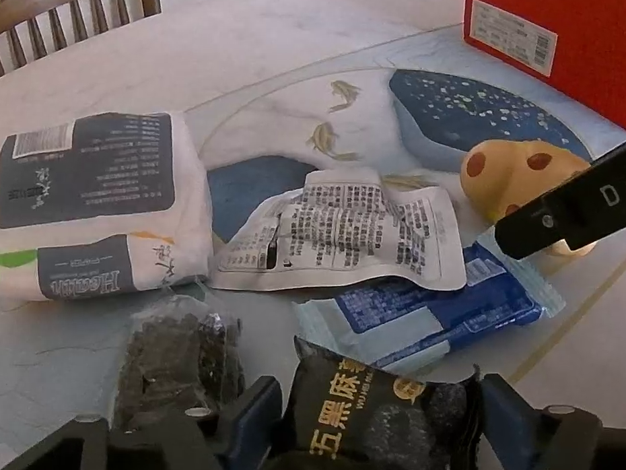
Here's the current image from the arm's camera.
Pushing the black snack packet to the crumpled white pouch moves it, in depth from the camera, farther
In image terms, the vertical direction the crumpled white pouch must move to reach the blue-and-white wrapped pack is down.
Considering only the image's vertical axis, the way the black snack packet lies from the open red shoebox is down.
The side of the image the blue-and-white wrapped pack must move toward to reach the open red shoebox is the right.
With the blue-and-white wrapped pack as reference, camera depth of the black snack packet: closer.
The side of the image the open red shoebox must move toward to reach the black snack packet is the left.
